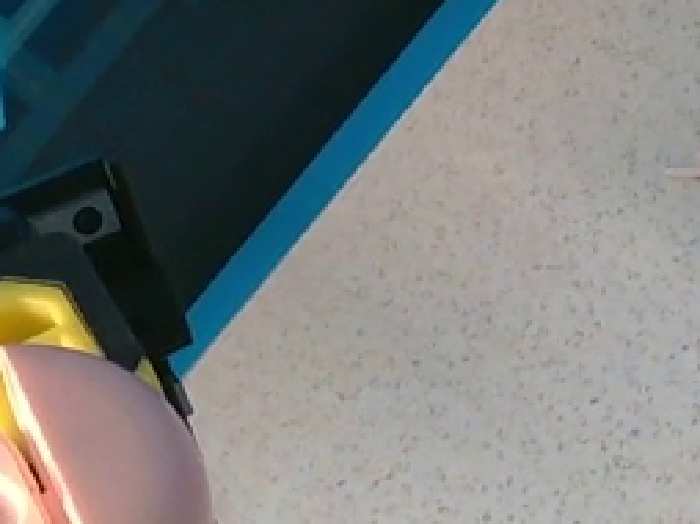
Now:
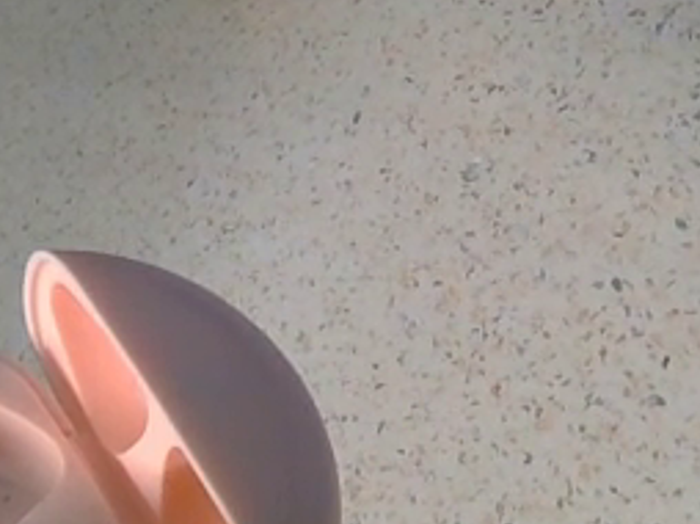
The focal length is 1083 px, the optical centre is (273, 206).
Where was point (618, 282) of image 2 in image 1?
out of view
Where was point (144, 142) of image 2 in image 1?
[556, 339]
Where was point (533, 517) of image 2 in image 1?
out of view
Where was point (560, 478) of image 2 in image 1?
out of view
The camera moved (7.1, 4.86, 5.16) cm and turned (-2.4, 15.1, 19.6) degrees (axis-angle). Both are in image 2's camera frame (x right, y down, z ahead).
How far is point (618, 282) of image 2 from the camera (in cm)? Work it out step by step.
Match in image 1: out of view, so can't triangulate
Depth ≈ 33.4 cm
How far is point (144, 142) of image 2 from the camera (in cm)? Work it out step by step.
Match in image 1: (556, 339)
Lens distortion: small
Without the rotation = (556, 339) rotated by (2.4, -15.1, -19.6) degrees = (289, 239)
Shift in x = 289 − 144 = 145 px
Pixels from centre = 289 − 273 = 16 px
Depth = (focal length × move right − pixels from centre × move ahead) ÷ shift = (1083 × 7.1 − 16 × 5.16) ÷ 145 = (7689.3 − 82.56) ÷ 145 = 7606.74 ÷ 145 = 52.5 cm
